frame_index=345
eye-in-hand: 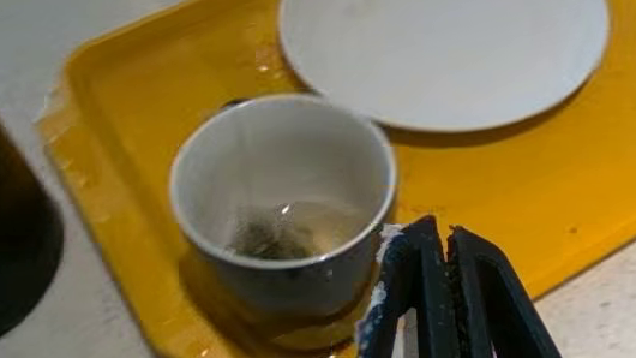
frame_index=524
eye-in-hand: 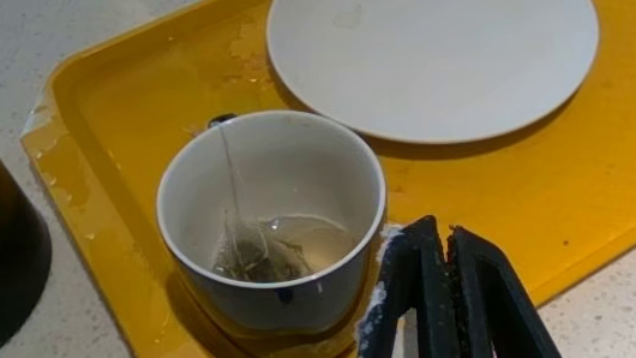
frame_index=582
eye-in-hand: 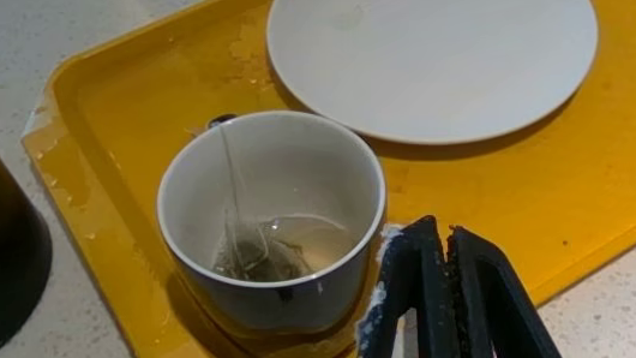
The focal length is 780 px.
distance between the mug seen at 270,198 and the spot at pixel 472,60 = 7 in
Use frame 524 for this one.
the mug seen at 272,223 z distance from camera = 14 in
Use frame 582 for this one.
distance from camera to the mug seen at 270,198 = 14 in
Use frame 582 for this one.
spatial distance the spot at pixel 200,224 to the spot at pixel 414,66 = 8 in
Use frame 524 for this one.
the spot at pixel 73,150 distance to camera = 17 in
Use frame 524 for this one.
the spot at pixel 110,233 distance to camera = 15 in
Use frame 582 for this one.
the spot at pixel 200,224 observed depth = 13 in
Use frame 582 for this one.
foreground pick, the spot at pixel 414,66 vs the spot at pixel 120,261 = The spot at pixel 120,261
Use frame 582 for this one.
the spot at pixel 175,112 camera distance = 19 in
